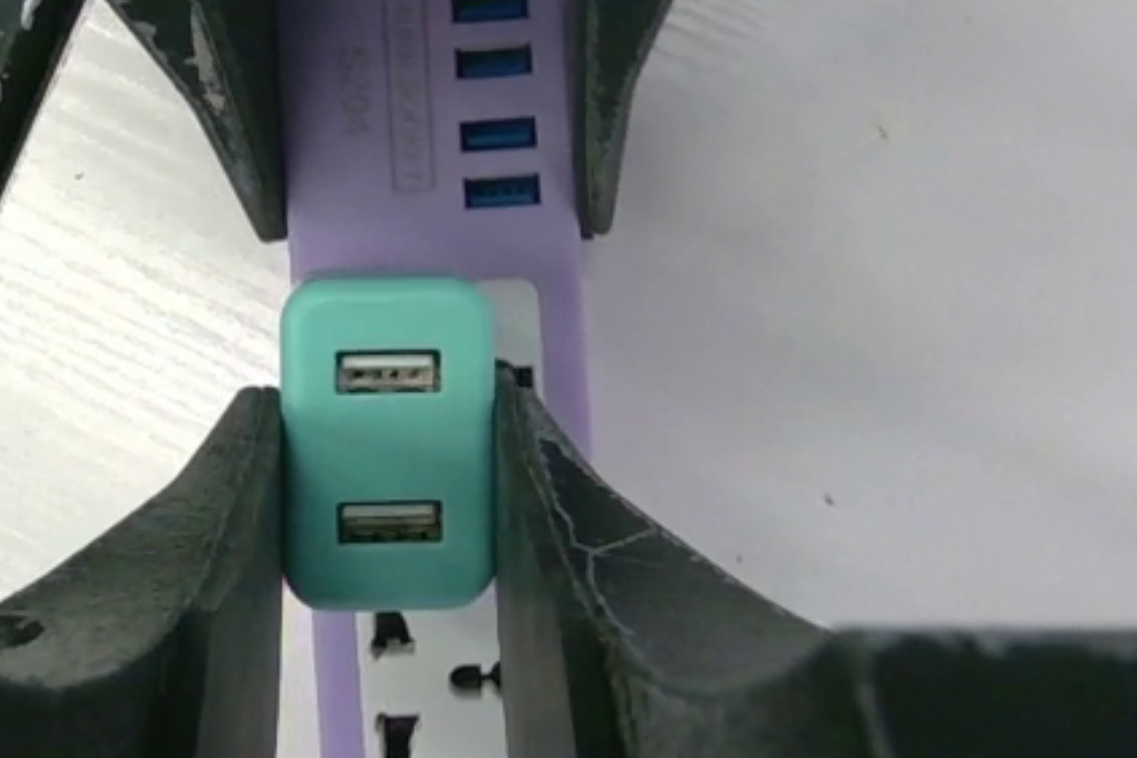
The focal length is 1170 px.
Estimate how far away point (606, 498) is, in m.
0.104
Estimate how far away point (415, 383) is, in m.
0.137
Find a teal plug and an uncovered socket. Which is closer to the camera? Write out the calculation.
Teal plug: pixel (388, 477), depth ≈ 13.6 cm
Uncovered socket: pixel (434, 705), depth ≈ 18.8 cm
Comparison: 13.6 < 18.8
Answer: teal plug
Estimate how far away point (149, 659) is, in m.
0.066
